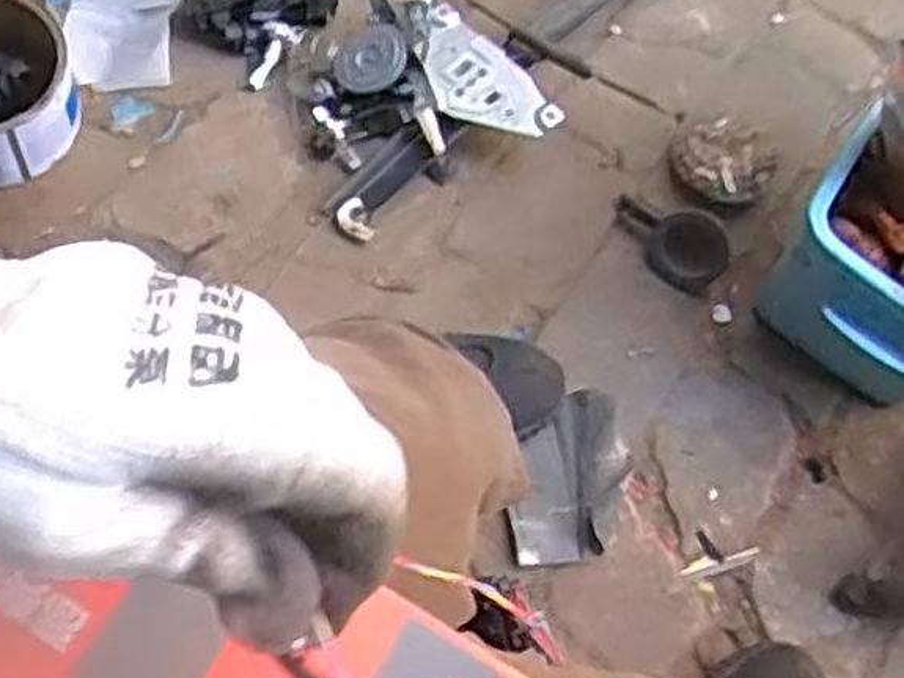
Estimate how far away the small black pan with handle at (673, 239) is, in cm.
94.9
